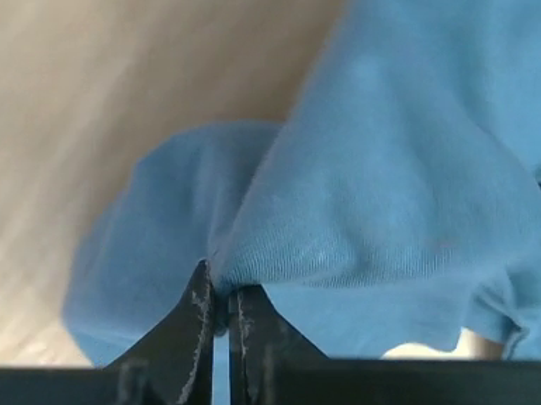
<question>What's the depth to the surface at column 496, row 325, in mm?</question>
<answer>295 mm</answer>
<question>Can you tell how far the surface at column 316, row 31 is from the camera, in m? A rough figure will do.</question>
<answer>0.22 m</answer>
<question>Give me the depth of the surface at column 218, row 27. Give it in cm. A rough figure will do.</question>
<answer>21 cm</answer>
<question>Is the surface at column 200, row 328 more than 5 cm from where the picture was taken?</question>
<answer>yes</answer>
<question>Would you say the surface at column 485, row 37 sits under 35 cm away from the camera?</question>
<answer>yes</answer>
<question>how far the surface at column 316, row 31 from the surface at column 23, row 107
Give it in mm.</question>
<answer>120 mm</answer>
